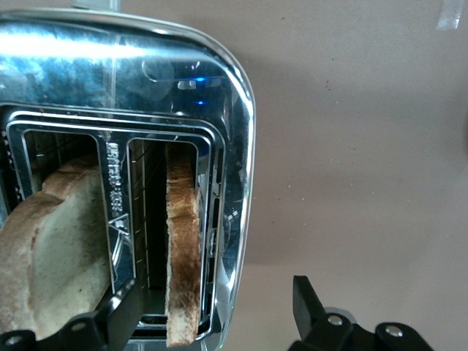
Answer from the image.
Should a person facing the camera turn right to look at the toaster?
yes

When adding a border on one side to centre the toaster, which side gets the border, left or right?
left

